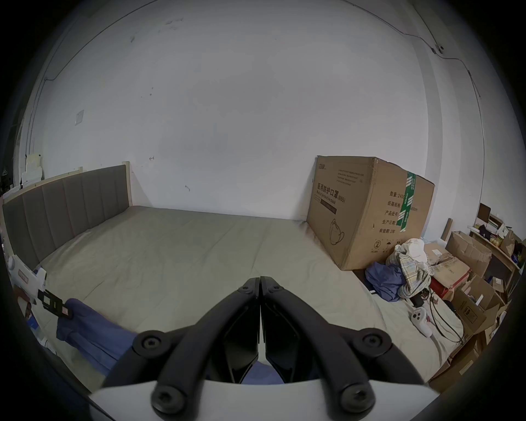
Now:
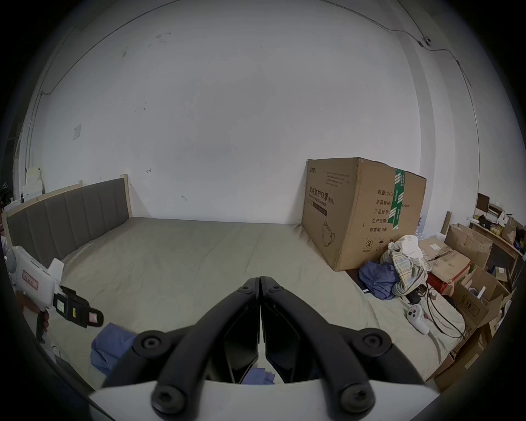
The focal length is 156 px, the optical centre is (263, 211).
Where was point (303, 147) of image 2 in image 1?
[313, 143]
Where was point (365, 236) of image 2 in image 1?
[374, 237]
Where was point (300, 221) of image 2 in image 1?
[305, 218]
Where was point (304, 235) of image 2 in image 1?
[310, 232]
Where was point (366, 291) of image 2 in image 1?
[373, 292]
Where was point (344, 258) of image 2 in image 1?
[353, 258]
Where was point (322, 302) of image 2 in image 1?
[331, 302]
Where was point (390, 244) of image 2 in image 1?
[397, 246]
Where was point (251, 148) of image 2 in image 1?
[260, 140]
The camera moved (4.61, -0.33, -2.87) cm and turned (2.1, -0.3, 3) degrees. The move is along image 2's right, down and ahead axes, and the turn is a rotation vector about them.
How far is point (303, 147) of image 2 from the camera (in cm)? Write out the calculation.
Same point in image 1: (313, 143)
Lens distortion: too large to triangulate
Depth ~ 106.0 cm
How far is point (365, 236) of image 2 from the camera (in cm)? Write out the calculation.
Same point in image 1: (374, 237)
Lens distortion: too large to triangulate
Depth ~ 58.4 cm
